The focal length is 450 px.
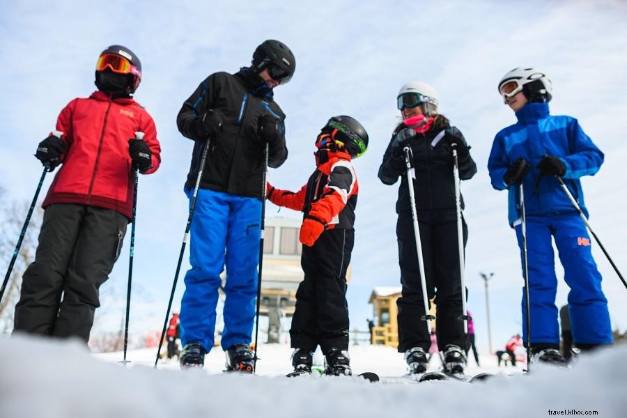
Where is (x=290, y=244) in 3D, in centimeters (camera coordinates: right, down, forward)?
(-91, 144, 1792)

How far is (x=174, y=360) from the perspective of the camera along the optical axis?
1148cm

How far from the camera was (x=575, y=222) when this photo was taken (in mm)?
3525

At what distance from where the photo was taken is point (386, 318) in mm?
19016

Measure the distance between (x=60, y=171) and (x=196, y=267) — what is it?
4.17ft

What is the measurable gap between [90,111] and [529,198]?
3.65m

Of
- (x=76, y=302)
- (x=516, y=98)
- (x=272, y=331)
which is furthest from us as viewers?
(x=272, y=331)

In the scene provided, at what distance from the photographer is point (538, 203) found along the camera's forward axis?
3.67 metres

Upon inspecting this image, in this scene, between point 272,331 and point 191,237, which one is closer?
point 191,237

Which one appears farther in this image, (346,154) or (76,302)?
(346,154)

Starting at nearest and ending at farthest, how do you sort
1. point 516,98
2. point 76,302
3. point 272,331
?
point 76,302 < point 516,98 < point 272,331

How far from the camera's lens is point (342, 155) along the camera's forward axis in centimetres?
389

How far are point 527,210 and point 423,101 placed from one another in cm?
138

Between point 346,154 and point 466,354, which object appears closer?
point 466,354

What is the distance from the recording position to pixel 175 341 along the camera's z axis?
12.3m

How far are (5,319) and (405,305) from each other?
18387mm

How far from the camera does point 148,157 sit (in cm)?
345

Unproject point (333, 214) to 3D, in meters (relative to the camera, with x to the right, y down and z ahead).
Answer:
(0.15, 0.05, 3.42)

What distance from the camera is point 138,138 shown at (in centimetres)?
355

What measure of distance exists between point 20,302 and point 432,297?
3.03 metres

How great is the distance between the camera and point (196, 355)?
9.86ft

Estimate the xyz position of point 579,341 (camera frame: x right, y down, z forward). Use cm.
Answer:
(193, 96, 325)

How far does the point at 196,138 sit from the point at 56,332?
5.57 feet
